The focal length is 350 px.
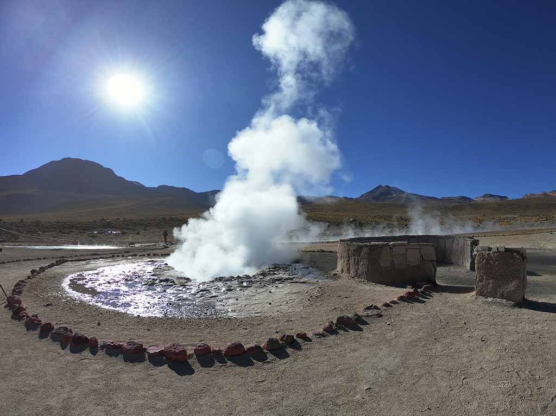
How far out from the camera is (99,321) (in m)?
6.95

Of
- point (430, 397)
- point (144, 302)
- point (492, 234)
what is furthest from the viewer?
point (492, 234)

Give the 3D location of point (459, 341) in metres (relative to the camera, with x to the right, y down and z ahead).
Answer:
(2.56, 1.89, 4.91)

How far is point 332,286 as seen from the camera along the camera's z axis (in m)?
10.0

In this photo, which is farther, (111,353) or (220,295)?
(220,295)

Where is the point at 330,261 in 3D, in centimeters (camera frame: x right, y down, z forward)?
(240, 246, 1592)

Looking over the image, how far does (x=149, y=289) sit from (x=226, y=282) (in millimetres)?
2400

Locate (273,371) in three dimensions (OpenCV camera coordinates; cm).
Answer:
(-6, 208, 443)

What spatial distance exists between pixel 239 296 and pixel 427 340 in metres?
5.55

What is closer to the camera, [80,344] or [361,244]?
[80,344]

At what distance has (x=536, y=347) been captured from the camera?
4.50 meters

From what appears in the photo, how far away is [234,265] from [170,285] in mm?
4234

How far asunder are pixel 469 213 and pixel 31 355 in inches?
3087

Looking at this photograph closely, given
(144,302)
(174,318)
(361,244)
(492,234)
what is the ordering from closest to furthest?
(174,318), (144,302), (361,244), (492,234)

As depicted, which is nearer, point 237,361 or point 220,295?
point 237,361

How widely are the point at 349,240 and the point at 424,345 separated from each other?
10.6 metres

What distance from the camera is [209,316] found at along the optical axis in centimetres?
752

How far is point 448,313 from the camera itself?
618cm

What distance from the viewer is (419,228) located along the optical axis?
41.6 m

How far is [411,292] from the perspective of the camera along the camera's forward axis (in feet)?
24.9

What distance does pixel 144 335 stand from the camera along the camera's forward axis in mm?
6121

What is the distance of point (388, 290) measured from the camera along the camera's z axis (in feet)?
30.0

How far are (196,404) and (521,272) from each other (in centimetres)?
608
